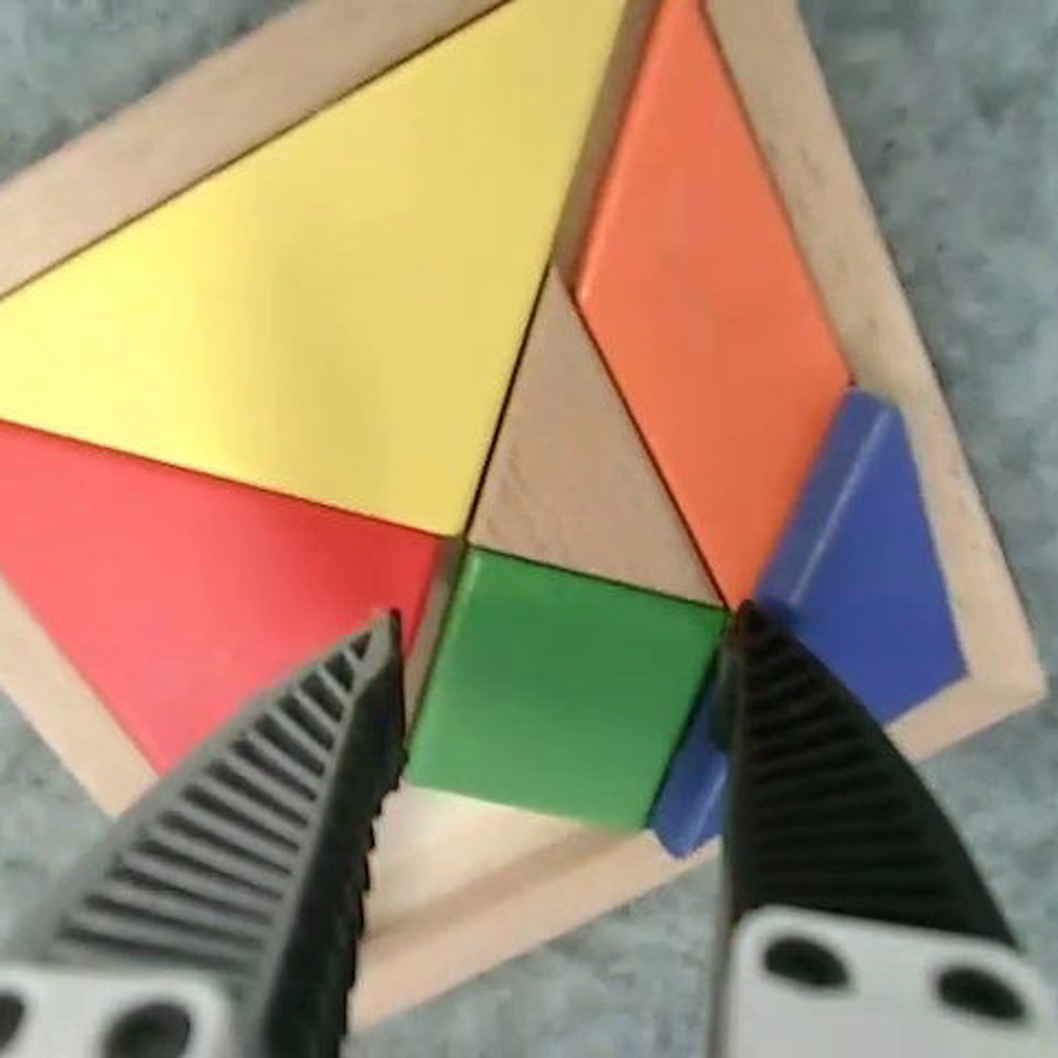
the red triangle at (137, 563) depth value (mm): 118
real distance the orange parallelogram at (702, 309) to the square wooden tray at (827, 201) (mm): 17
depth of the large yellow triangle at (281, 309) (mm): 108
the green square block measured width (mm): 32
